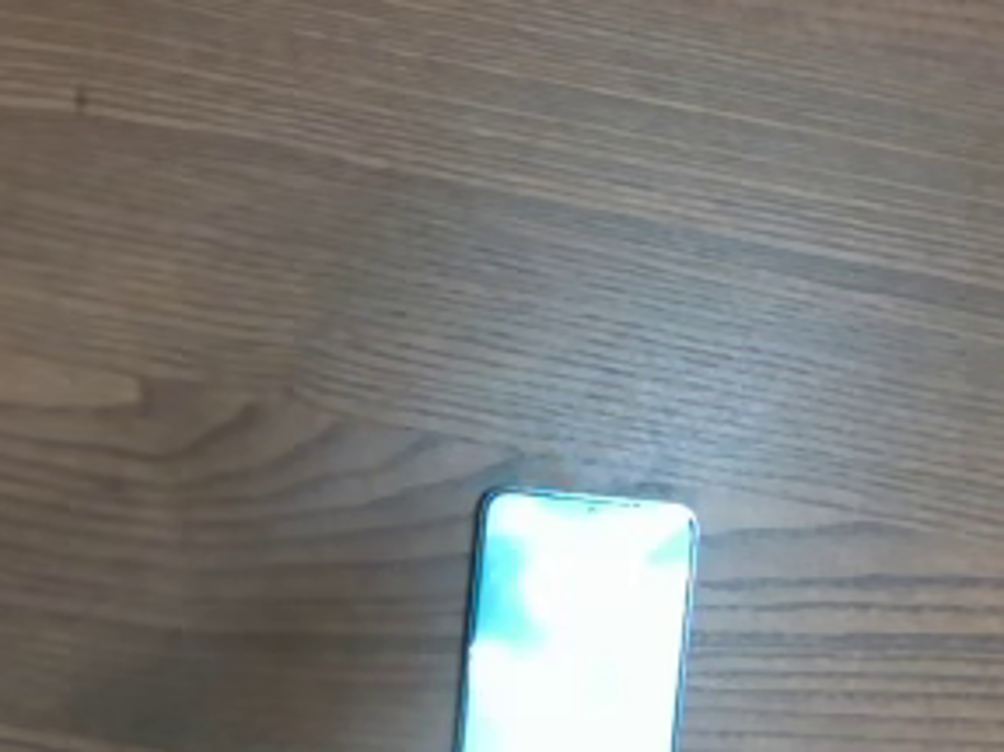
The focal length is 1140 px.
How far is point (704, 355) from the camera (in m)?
0.41
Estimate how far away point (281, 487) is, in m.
0.39
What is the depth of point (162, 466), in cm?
38.9
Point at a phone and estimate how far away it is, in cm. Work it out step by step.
Pixel: (582, 575)
Endpoints: (461, 715), (674, 737)
Apparent size = √((674 - 461)² + (737 - 715)²) = 214 px
True size ≈ 7.4 cm
Distance = focal length · true size / apparent size = 1140 · 7.4 / 214 = 39.4 cm
